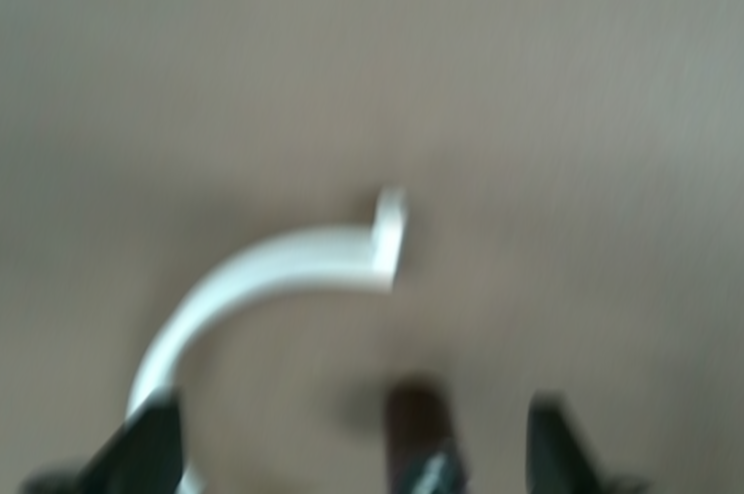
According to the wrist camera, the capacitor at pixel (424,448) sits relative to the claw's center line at 29 millimetres down.
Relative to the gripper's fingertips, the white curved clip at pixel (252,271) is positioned 40 millimetres to the left, 34 millimetres up and 58 millimetres forward.
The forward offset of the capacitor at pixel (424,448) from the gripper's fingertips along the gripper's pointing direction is 50 millimetres.
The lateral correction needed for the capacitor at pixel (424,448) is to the right.
